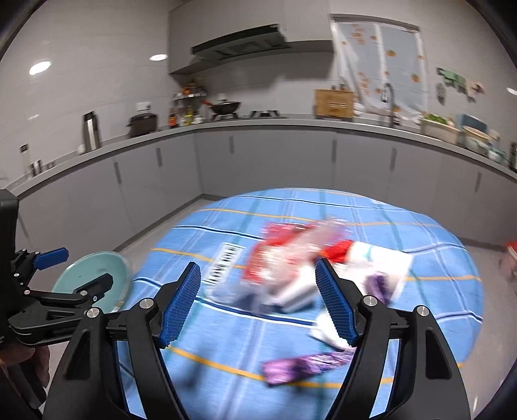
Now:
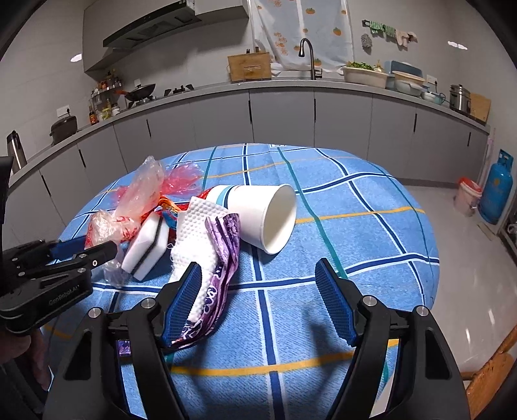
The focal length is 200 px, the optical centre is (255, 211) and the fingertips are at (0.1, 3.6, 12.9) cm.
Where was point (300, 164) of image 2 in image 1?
[401, 227]
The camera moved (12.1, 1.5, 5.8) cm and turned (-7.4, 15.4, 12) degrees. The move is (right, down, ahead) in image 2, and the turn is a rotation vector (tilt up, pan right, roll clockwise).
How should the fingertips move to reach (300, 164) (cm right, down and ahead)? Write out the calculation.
Same point in image 1: (401, 227)
Lens distortion: too large to triangulate
Depth by eye ≈ 34.0 cm
Right of the camera ≈ 7.9 cm
Down from the camera ≈ -8.4 cm
Offset = (right, down, depth) - fingertips = (7.9, -8.4, 34.0) - (0.1, 3.6, 12.9) = (7.8, -12.0, 21.1) cm
Would closing now pinch that exact spot? no
